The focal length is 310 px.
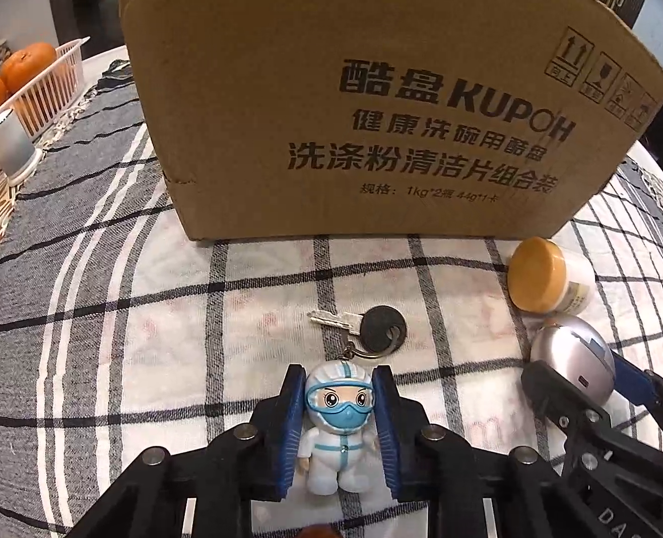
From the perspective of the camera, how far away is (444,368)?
0.131 meters

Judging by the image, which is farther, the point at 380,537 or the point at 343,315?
the point at 343,315

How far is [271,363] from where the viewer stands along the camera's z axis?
0.413 feet

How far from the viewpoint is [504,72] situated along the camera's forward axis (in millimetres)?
78

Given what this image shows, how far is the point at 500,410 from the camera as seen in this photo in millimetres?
122

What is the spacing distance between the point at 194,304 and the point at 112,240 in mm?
74

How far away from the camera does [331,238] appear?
0.532ft

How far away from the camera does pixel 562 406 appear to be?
9.5 centimetres

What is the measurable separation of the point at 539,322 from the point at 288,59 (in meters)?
0.178

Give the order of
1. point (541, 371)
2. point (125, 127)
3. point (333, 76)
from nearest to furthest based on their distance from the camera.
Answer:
point (333, 76)
point (541, 371)
point (125, 127)

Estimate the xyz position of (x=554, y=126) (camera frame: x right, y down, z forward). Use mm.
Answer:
(93, -63, 95)

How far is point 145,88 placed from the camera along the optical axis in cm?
7.3

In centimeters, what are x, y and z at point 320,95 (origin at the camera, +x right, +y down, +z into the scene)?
(-0.4, -5.6, 8.8)

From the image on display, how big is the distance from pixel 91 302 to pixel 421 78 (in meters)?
0.181

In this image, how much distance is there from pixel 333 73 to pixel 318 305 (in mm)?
98

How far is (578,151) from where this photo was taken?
0.105m

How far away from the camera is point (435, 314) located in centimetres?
14.5

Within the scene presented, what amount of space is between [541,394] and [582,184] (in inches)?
4.54

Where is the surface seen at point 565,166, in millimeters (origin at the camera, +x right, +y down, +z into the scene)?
(114, -54, 115)

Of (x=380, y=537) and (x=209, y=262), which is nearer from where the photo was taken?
(x=380, y=537)

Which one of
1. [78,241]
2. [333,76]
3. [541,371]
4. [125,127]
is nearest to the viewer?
[333,76]

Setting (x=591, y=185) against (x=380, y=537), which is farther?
(x=591, y=185)
